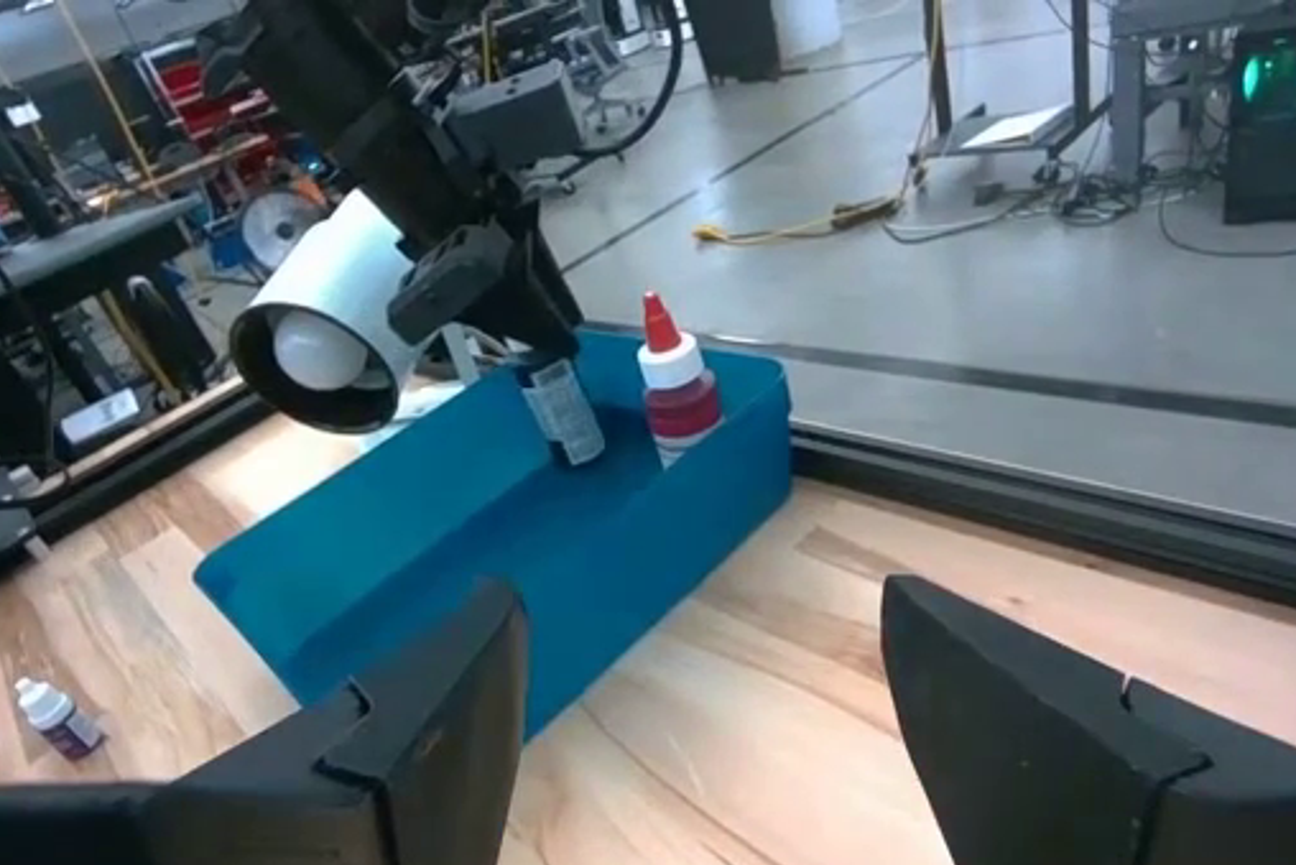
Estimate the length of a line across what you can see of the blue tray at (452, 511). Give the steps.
True size ≈ 28.1 cm
Edges: (295, 692), (783, 380)
Size in pixels = √((783 − 295)² + (692 − 380)²) = 579 px
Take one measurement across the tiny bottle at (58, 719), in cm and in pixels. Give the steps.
True size ≈ 5.0 cm
Edges: (19, 680), (91, 752)
Size in pixels = √((91 − 19)² + (752 − 680)²) = 102 px
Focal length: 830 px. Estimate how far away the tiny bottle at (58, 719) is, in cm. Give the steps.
Distance = focal length × true size / size in pixels = 830 × 5.0 / 102 = 40.7 cm
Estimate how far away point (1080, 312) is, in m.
2.177
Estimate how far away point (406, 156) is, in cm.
38.2
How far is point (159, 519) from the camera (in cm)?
63.2
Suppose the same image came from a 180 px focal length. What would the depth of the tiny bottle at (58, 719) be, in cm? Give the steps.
Distance = focal length × true size / size in pixels = 180 × 5.0 / 102 = 8.8 cm
